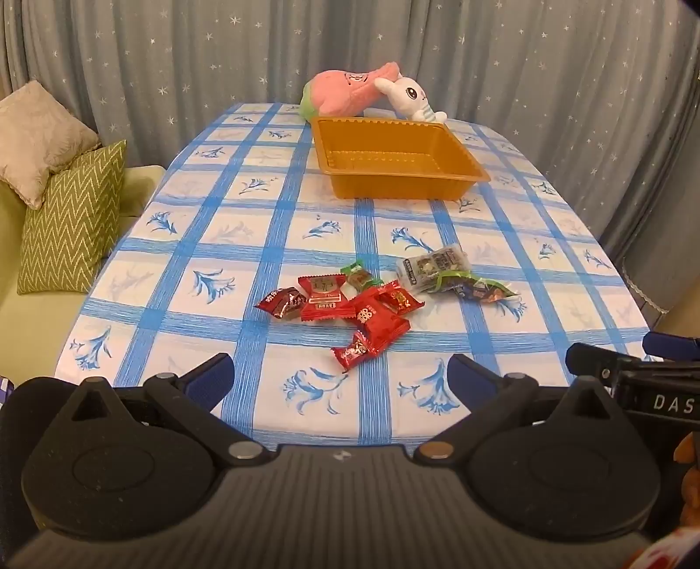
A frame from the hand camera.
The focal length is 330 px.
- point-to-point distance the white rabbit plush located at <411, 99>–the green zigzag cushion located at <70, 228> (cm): 93.1
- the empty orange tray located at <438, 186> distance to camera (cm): 48.6
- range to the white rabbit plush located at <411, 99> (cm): 62.6
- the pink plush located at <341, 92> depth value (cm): 63.4
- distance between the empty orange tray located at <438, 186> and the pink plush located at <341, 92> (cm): 33.7
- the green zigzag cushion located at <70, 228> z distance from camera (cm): 65.8
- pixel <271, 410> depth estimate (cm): 25.8
